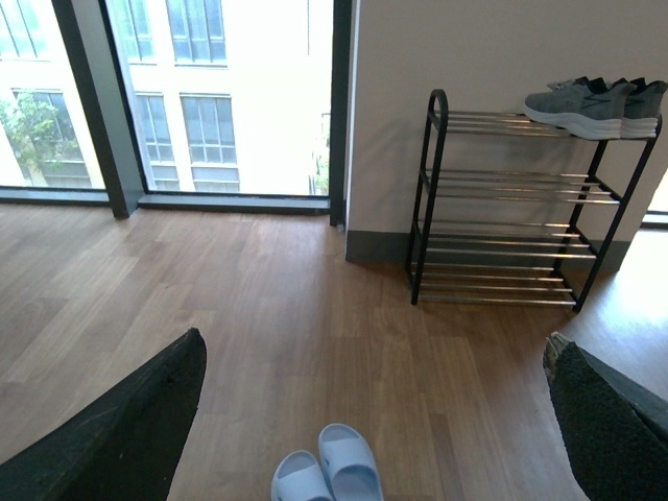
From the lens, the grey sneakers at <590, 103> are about 0.83 m away.
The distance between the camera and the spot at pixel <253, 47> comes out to 1.53 m.
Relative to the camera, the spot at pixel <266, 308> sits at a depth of 1.09 m.
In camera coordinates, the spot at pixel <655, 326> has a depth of 1.05 m.
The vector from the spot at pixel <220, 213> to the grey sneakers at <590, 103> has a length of 1.24 m.
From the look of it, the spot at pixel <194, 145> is 1.73 m from the camera.
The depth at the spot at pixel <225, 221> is 1.51 m.
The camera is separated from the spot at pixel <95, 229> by 1.45 m.
